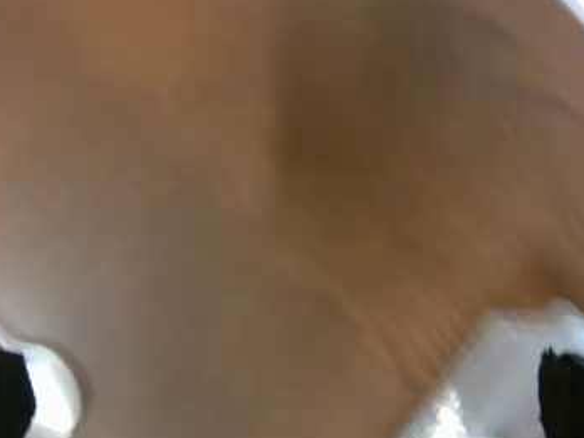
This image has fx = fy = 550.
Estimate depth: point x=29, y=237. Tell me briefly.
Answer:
Estimated at 0.361 m.
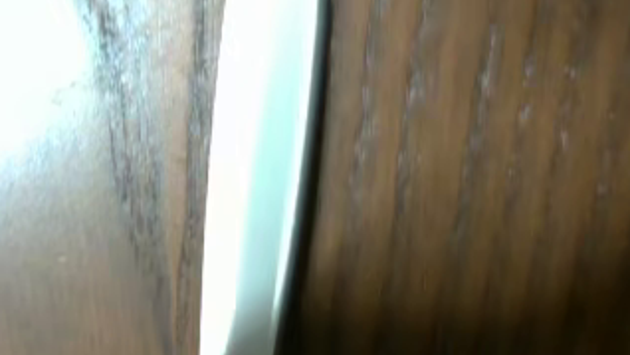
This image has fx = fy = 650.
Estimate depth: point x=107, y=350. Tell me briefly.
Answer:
Estimated at 0.093 m.
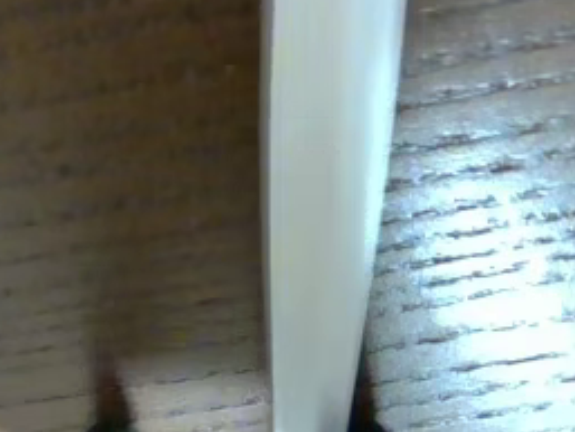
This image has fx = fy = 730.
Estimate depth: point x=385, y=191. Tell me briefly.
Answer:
Estimated at 0.076 m.
